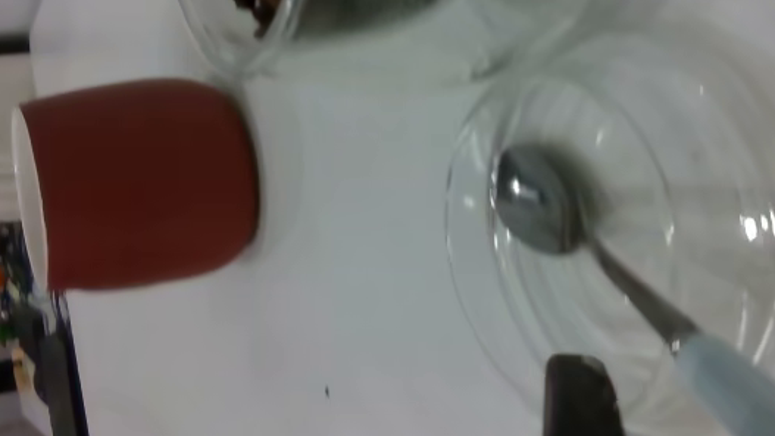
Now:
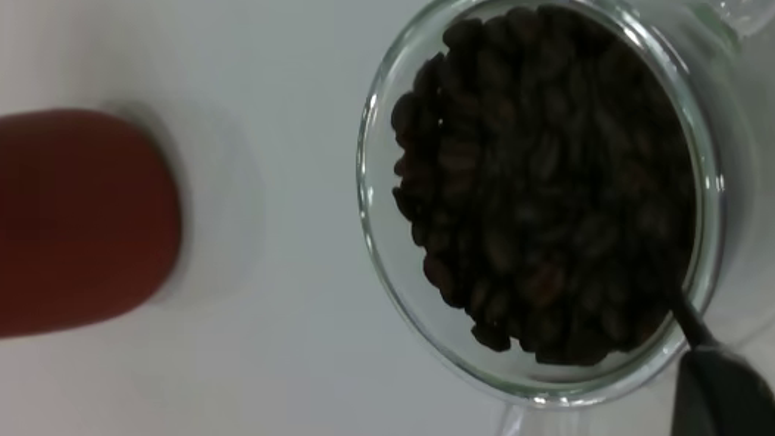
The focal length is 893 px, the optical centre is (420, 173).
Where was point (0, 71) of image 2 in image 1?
hidden
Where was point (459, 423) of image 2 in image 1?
[460, 282]
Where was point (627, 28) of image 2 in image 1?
out of view
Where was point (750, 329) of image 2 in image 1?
[668, 24]
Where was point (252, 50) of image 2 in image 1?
out of view
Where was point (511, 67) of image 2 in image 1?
out of view
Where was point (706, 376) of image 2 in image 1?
on the gripper
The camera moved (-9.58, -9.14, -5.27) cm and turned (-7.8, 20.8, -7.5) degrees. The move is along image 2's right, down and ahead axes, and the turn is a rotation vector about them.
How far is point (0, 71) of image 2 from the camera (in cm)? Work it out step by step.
In image 1: hidden, so can't triangulate
Depth: about 47.6 cm
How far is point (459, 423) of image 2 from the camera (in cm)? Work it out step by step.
In image 1: (460, 282)
Lens distortion: small
Corrected for the turn = (460, 282) rotated by (7.8, -20.8, 7.5) degrees = (120, 144)
Disparity in x = 120 - 459 = -339 px
Pixels from centre = 120 - 420 = -300 px
Depth = (focal length * move right - pixels from centre * move ahead) / disparity = (893 * (-9.58) - (-300) * (-5.27)) / (-339) = (-8554.94 - 1581) / (-339) = -10135.94 / (-339) = 29.9 cm
